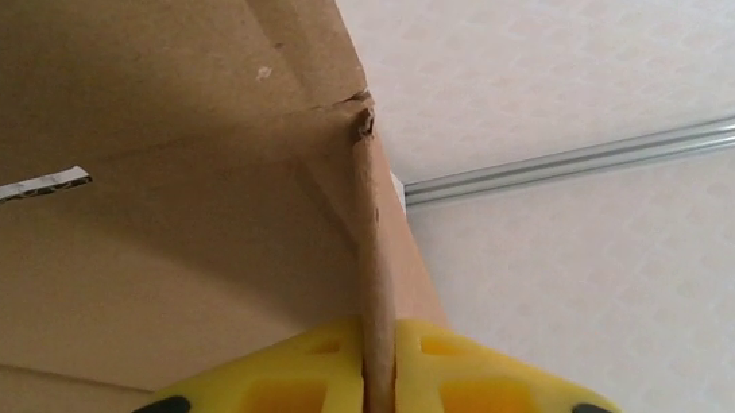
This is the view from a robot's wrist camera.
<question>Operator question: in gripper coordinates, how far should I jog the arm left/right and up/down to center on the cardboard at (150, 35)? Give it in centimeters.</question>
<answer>4.2 centimeters to the left, then 4.9 centimeters up.</answer>
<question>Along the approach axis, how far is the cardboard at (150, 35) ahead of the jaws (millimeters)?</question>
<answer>Approx. 26 millimeters.</answer>
